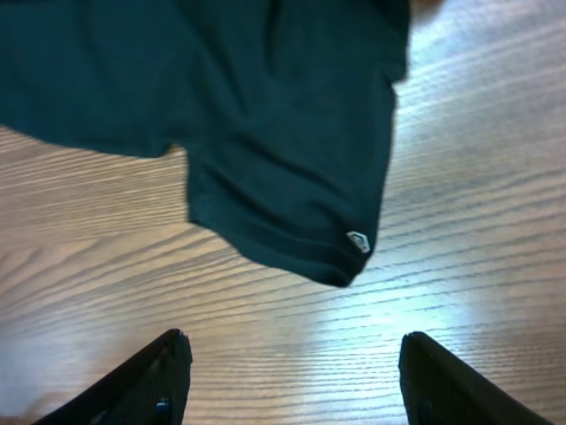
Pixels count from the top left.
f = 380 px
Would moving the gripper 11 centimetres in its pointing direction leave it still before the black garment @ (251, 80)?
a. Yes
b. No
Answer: a
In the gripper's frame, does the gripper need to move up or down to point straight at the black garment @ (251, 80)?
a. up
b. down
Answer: a
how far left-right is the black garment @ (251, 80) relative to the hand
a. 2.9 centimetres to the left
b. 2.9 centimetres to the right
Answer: a
